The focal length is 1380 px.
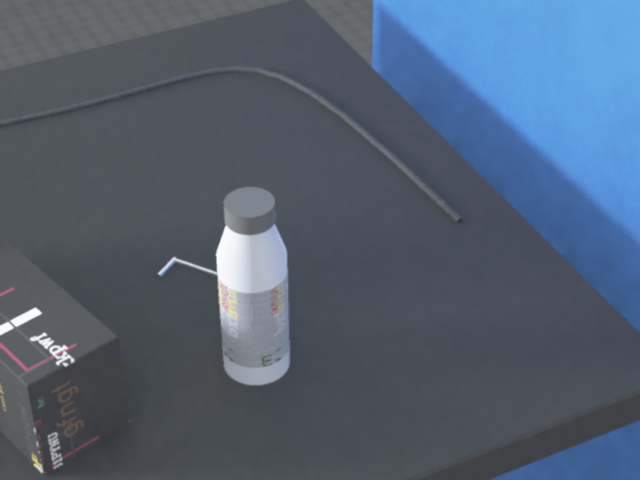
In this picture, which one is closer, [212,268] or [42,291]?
[42,291]

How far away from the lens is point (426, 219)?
100.3 centimetres

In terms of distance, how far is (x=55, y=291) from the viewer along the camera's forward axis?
828mm

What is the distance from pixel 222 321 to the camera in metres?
0.853

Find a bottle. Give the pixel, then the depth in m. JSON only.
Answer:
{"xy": [253, 289], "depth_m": 0.820}

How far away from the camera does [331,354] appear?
35.07 inches

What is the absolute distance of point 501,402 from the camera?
0.856 m

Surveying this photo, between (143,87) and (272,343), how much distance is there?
364mm

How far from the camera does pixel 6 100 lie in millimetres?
1133

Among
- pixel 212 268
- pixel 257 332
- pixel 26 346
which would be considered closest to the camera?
pixel 26 346

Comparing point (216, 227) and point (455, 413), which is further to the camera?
point (216, 227)

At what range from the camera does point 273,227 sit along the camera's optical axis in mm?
814

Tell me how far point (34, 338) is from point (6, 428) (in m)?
0.068

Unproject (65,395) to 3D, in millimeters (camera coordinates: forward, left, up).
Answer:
(789, 146, -89)

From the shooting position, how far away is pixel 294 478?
0.807 metres

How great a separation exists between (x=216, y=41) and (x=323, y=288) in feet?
1.142

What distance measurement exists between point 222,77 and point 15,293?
0.386 m

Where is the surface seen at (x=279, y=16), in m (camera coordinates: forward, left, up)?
(1.241, 0.037, 0.202)
